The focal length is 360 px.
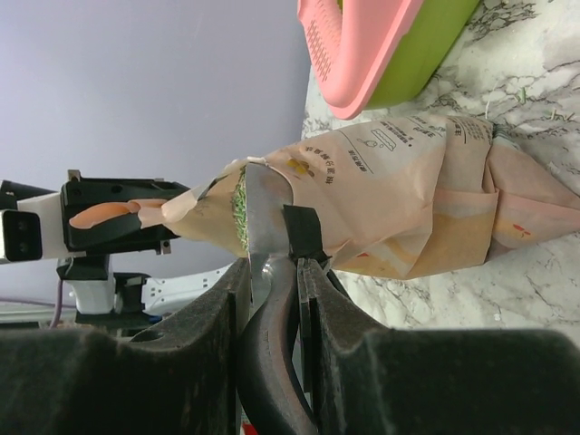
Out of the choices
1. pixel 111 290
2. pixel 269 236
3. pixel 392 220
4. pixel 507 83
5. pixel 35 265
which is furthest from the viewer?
pixel 35 265

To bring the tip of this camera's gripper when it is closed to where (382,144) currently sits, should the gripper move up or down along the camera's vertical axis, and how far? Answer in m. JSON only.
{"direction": "up", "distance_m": 0.065}

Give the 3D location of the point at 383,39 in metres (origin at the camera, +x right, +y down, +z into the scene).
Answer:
(0.080, -0.156, 0.307)

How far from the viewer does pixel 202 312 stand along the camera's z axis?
0.286 feet

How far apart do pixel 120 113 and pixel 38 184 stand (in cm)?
23.9

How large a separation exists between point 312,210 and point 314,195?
1.4 cm

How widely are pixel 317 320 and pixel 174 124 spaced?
2.541 ft

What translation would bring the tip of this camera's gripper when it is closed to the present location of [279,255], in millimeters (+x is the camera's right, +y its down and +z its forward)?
(2, -3, 7)

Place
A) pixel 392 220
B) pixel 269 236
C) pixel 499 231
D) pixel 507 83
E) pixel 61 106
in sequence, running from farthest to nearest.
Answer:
pixel 61 106 > pixel 507 83 > pixel 499 231 > pixel 392 220 > pixel 269 236

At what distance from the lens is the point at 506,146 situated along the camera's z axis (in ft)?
0.789

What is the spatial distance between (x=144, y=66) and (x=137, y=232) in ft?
1.717

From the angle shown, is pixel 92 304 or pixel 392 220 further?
pixel 92 304

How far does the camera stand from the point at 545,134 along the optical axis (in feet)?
0.828

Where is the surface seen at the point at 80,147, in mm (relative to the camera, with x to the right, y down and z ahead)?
(-449, -153, 751)

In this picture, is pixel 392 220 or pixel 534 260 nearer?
pixel 392 220

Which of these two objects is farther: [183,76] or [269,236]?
[183,76]

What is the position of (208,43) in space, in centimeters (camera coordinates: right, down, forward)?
(-17.0, -36.1, 72.7)

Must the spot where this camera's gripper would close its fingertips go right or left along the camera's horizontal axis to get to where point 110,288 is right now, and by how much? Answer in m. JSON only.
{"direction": "left", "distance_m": 0.287}

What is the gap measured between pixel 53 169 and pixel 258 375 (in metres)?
0.850

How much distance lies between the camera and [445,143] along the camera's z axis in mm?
222

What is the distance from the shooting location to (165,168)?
812mm

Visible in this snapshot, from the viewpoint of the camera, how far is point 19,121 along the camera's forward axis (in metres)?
0.704

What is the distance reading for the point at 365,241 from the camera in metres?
0.197

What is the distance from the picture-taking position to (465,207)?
227 millimetres

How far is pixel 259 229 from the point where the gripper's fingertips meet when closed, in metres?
0.019

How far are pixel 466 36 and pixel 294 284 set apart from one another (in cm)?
31.9

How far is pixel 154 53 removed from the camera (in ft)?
2.333
